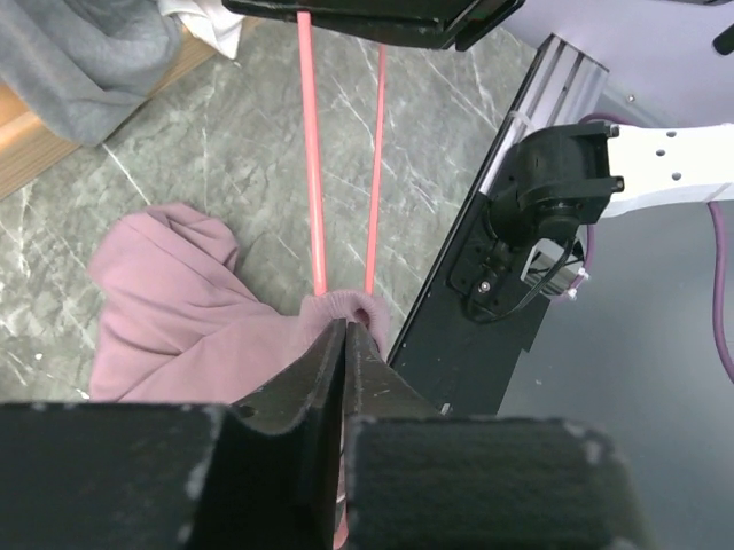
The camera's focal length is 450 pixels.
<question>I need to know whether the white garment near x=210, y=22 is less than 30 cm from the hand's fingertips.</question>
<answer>no</answer>
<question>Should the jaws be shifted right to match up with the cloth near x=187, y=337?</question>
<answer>no</answer>
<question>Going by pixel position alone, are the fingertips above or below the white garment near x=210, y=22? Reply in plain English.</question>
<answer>The fingertips appear below the white garment near x=210, y=22 in the picture.</answer>
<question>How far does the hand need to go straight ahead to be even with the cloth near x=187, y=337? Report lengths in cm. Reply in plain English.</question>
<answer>That'd be 10.6 cm.</answer>
